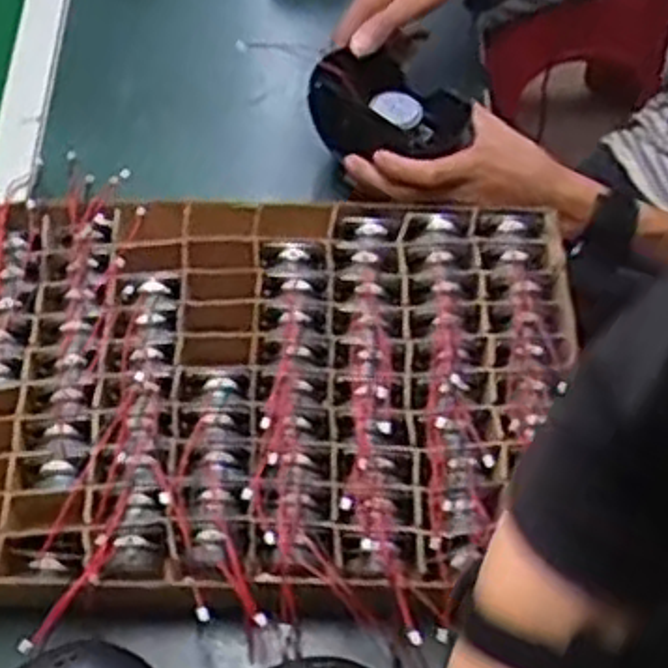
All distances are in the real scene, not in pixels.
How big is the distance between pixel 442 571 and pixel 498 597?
228mm

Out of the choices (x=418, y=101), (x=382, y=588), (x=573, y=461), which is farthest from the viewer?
(x=418, y=101)

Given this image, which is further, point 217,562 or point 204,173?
point 204,173

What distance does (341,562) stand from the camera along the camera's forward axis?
676 mm

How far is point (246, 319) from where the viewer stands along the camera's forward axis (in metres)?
0.778

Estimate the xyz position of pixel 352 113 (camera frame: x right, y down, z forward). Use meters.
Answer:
(0.014, -0.176, 0.860)

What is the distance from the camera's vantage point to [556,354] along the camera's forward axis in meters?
0.759

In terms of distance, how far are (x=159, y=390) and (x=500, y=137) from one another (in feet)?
1.145

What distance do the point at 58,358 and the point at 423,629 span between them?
317 mm

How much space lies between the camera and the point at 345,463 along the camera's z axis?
0.710 metres

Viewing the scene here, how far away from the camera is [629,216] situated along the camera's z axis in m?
0.864

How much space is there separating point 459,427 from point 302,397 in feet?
0.361

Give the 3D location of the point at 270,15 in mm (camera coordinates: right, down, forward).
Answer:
(-67, -326, 1101)

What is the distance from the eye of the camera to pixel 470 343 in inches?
30.32

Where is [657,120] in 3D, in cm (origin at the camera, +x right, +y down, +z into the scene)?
(32.2, -21.3, 110.5)

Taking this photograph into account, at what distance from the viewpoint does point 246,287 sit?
0.789 metres

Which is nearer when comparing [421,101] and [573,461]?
[573,461]

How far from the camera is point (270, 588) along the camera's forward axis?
666 millimetres

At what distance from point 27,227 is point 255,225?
177 millimetres

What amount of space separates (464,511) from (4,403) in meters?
0.328

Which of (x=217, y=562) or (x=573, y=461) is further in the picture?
(x=217, y=562)

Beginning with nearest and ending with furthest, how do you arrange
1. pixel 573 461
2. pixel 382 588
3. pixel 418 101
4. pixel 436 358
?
pixel 573 461 → pixel 382 588 → pixel 436 358 → pixel 418 101

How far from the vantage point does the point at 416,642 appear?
0.646m
